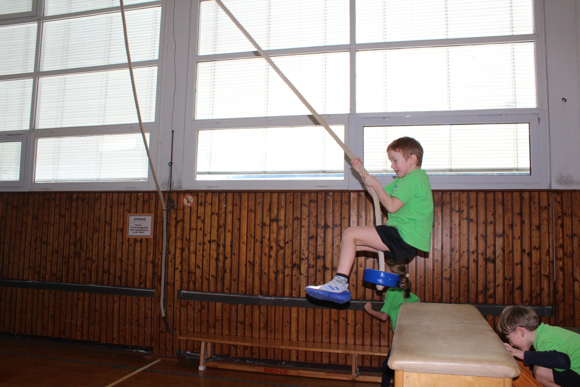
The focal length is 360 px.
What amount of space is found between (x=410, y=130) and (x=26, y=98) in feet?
18.8

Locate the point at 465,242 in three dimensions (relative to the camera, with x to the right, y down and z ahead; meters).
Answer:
(1.95, 0.54, 4.05)

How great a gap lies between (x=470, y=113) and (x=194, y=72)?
11.6 ft

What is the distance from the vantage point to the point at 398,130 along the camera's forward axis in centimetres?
432

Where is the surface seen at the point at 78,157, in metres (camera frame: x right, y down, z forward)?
(-3.10, -0.53, 5.35)

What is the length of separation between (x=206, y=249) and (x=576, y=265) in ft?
13.7

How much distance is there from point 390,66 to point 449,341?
3655mm

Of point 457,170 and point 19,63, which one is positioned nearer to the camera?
point 457,170

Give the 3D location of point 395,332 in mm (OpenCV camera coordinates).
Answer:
(520, 684, 1796)

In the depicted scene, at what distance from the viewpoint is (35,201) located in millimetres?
5344

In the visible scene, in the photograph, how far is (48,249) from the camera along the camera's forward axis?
5.20 meters

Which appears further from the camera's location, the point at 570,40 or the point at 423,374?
the point at 570,40

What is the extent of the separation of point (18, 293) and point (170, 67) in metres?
3.90

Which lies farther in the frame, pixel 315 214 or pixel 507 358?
pixel 315 214

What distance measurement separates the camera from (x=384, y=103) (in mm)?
4418

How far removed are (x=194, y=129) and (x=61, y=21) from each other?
298 cm

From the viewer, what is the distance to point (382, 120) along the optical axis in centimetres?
435

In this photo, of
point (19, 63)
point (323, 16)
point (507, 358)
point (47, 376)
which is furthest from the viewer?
point (19, 63)

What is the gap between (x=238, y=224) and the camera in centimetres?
460

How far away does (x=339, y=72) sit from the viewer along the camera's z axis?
459 cm

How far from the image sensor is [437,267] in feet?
13.4

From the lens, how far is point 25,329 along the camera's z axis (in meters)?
5.18

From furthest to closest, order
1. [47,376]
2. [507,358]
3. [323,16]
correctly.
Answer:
[323,16] > [47,376] > [507,358]
